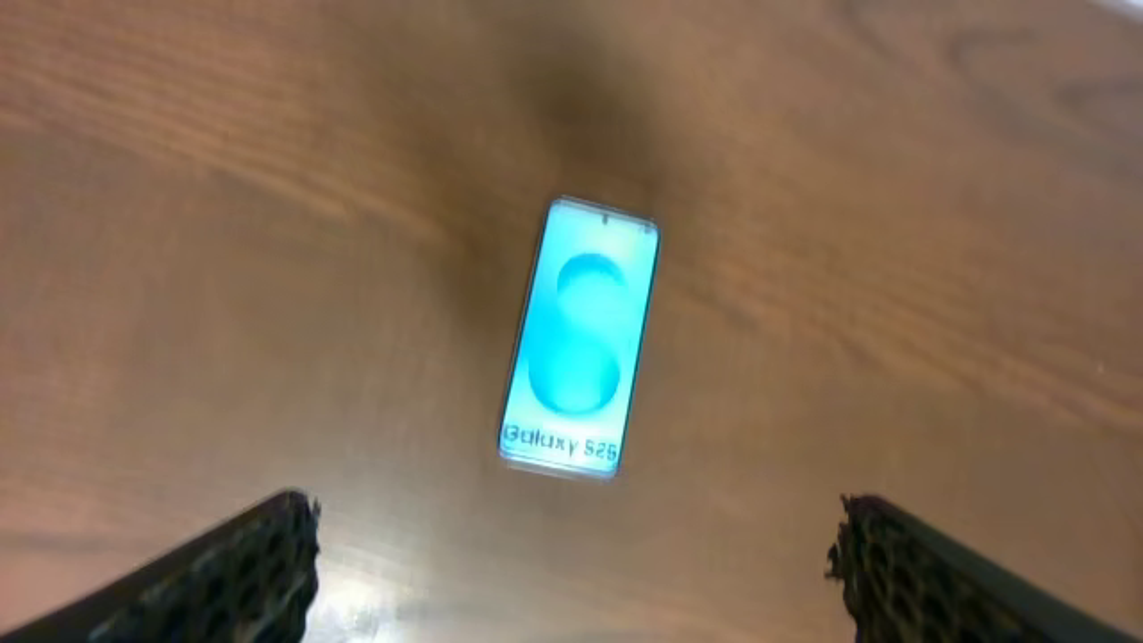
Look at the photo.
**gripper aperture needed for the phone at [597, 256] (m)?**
Roughly 0.069 metres.

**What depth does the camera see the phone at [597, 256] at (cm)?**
Approximately 33.3 centimetres.

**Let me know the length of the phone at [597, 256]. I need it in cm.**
Best guess, 15.2 centimetres.

